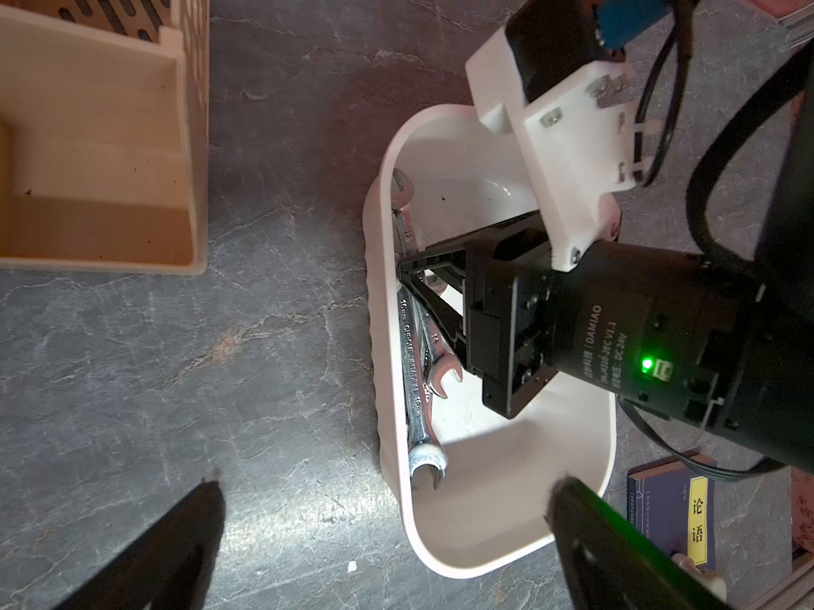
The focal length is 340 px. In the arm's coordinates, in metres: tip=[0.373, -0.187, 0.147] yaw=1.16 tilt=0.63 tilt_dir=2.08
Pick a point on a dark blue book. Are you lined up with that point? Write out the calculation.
Dark blue book: pixel (671, 496)
Going straight down, the gripper lands at: (303, 391)
Gap right in the image ≈ 0.380 m
Gap up in the image ≈ -0.139 m
Image right, in the arm's axes = (cos(yaw), sin(yaw)) = (cos(1.16), sin(1.16)) = (0.399, 0.917)
Image up, in the arm's axes = (-sin(yaw), cos(yaw)) = (-0.917, 0.399)
Move = gap right × image right + gap up × image up = 0.380 × (0.399, 0.917) + (-0.139) × (-0.917, 0.399) = (0.279, 0.293) m
New position = tip + move = (0.373, -0.187) + (0.279, 0.293) = (0.652, 0.106) m
Distance to move = √(0.279² + 0.293²) = 0.405 m
Lined up (within 0.02 m)? 0.405 ≥ 0.02, so no
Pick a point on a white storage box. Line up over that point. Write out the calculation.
White storage box: pixel (474, 524)
Going straight down, the gripper lands at: (303, 391)
Gap right in the image ≈ 0.103 m
Gap up in the image ≈ -0.083 m
Image right, in the arm's axes = (cos(yaw), sin(yaw)) = (cos(1.16), sin(1.16)) = (0.399, 0.917)
Image up, in the arm's axes = (-sin(yaw), cos(yaw)) = (-0.917, 0.399)
Move = gap right × image right + gap up × image up = 0.103 × (0.399, 0.917) + (-0.083) × (-0.917, 0.399) = (0.117, 0.061) m
New position = tip + move = (0.373, -0.187) + (0.117, 0.061) = (0.490, -0.126) m
Distance to move = √(0.117² + 0.061²) = 0.132 m
Already lined up (within 0.02 m)? 0.132 ≥ 0.02, so no
